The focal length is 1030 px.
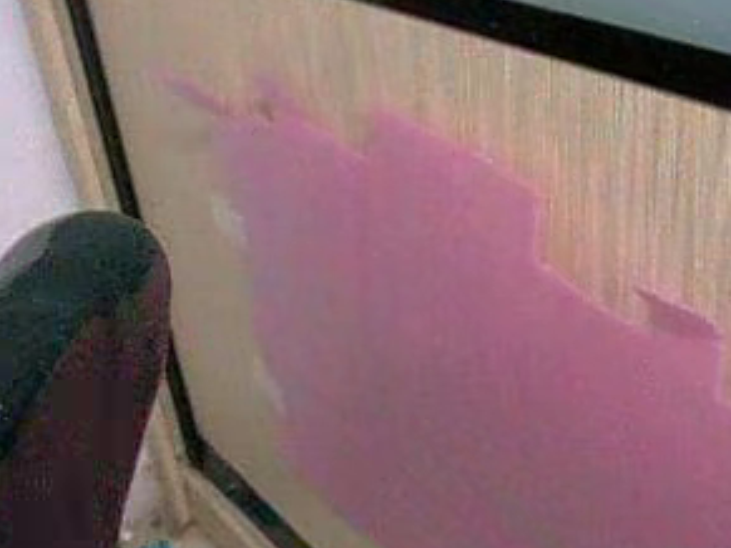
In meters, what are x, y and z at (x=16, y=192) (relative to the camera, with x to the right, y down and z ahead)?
(-0.299, -0.071, 0.894)

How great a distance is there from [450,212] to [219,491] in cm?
58.8

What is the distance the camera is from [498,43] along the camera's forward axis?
0.434 metres

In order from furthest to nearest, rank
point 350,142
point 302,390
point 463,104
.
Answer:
point 302,390, point 350,142, point 463,104

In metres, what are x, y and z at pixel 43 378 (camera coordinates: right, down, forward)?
(-0.022, 0.007, 0.071)

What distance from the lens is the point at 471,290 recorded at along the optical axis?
52.5cm

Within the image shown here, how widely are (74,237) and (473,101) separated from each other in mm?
386

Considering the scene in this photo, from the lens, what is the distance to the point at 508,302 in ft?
1.645

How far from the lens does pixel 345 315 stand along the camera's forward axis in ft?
2.156

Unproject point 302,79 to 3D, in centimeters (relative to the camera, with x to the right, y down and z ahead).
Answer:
(-3.6, -11.1, 58.2)

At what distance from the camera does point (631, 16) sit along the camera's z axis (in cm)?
37.5

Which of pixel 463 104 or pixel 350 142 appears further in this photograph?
pixel 350 142

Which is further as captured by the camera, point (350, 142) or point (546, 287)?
point (350, 142)

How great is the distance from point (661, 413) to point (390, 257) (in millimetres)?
191

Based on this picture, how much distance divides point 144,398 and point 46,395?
0.082ft

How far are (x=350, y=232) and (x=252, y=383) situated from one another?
0.949 feet

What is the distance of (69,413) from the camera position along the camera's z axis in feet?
0.245

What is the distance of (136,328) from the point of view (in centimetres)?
9.0

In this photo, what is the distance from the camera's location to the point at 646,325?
42.8cm

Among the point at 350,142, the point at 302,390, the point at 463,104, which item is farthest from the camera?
the point at 302,390

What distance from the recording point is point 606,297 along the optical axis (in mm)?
442

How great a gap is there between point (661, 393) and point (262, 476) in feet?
1.830
